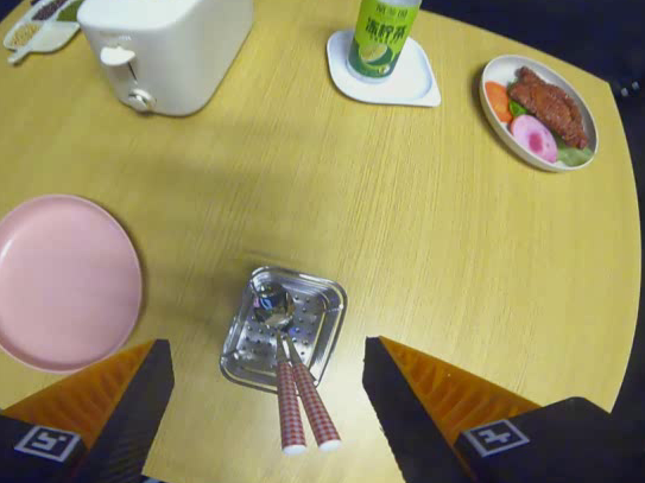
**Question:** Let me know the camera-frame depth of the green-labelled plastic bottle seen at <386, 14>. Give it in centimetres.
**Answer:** 33cm

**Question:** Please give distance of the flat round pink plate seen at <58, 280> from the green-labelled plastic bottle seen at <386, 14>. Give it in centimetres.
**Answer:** 46cm

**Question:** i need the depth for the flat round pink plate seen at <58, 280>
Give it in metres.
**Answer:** 0.34m

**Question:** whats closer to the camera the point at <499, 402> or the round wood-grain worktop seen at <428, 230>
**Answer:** The point at <499, 402>

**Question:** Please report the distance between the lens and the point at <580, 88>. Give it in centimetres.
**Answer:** 50cm

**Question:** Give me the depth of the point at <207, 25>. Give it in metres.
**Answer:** 0.32m

